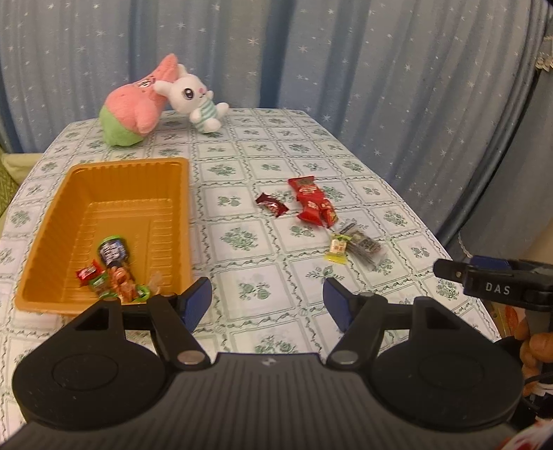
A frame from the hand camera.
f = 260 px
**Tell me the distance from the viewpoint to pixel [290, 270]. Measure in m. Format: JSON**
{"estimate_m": 0.347}

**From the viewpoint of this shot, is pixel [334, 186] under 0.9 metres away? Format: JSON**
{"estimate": true}

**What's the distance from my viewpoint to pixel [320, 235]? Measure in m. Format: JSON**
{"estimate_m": 0.404}

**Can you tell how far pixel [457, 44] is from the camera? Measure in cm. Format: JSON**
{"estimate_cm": 65.9}

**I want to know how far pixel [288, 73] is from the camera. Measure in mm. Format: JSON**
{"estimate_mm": 777}

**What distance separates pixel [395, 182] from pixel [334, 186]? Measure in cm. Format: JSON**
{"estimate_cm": 82.3}

